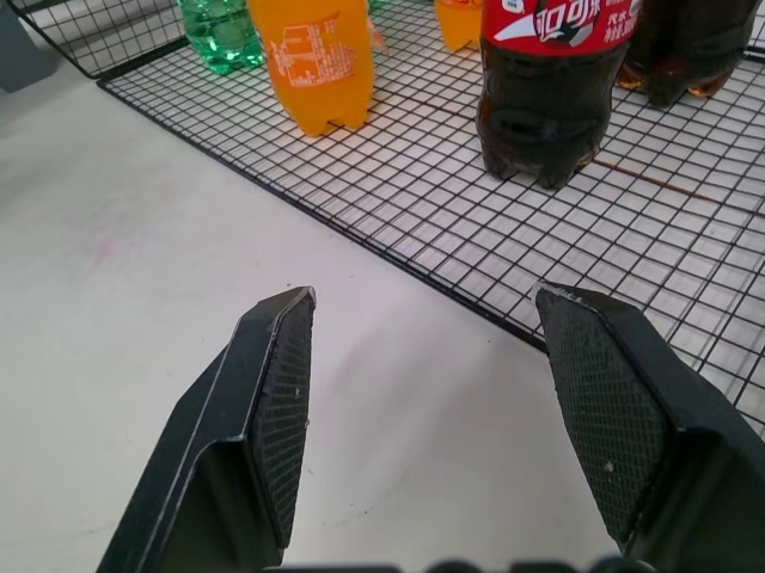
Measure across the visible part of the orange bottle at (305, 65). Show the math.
True size: about 5.8 cm
Opposite edges: (269, 69), (371, 58)
Size in pixels = sqrt((371 - 269)^2 + (69 - 58)^2) = 103 px
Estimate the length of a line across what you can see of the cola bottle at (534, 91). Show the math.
True size: about 5.5 cm
Opposite edges: (483, 89), (610, 94)
Size in pixels = sqrt((610 - 483)^2 + (94 - 89)^2) = 127 px
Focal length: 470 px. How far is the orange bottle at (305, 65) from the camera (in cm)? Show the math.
Depth = focal length * true size / size in pixels = 470 * 5.8 / 103 = 26.5 cm
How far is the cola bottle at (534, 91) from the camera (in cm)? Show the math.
Depth = focal length * true size / size in pixels = 470 * 5.5 / 127 = 20.4 cm
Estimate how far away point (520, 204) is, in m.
0.24
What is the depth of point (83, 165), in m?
0.33
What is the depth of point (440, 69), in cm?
33.8
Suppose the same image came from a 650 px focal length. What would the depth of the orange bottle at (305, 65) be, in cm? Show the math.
Depth = focal length * true size / size in pixels = 650 * 5.8 / 103 = 36.6 cm
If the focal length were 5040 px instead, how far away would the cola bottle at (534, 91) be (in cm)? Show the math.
Depth = focal length * true size / size in pixels = 5040 * 5.5 / 127 = 218.3 cm
